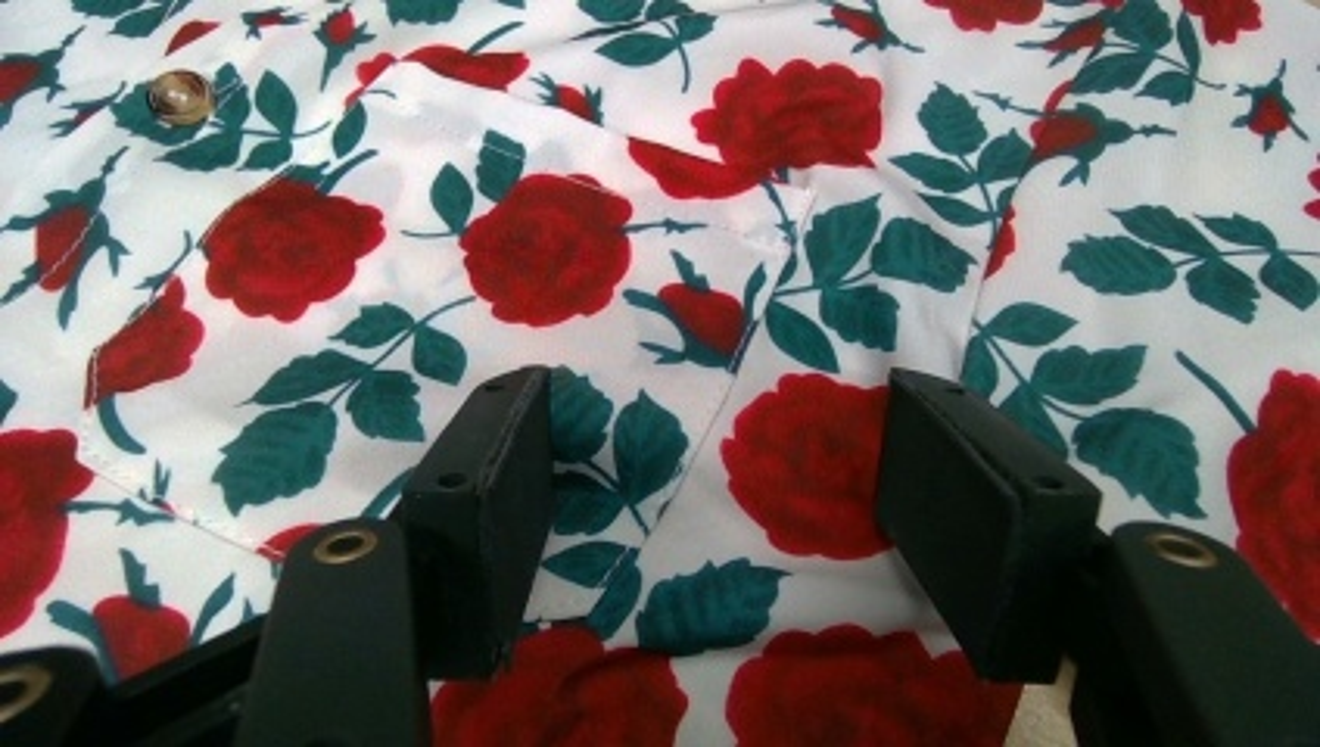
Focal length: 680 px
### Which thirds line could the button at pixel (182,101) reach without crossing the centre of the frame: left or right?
Left.

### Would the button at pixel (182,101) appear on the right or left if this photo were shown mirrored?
Right.

